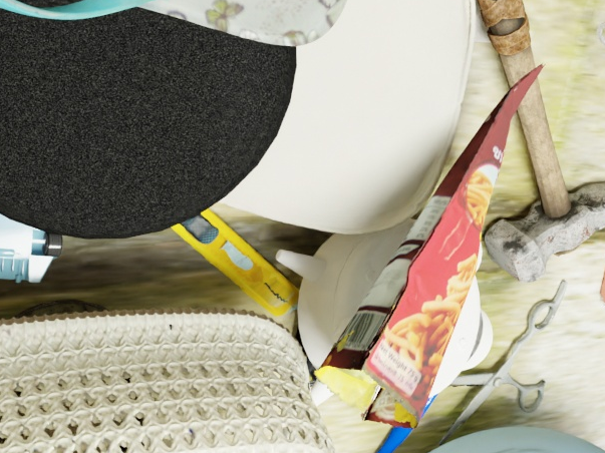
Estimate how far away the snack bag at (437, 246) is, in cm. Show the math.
Edge pixels: (539, 68), (326, 387)
True size ≈ 22.8 cm
Apparent size = sqrt((539 - 326)^2 + (387 - 68)^2) = 384 px
Focal length ≈ 920 px
Depth = focal length * true size / apparent size = 920 * 22.8 / 384 = 54.6 cm
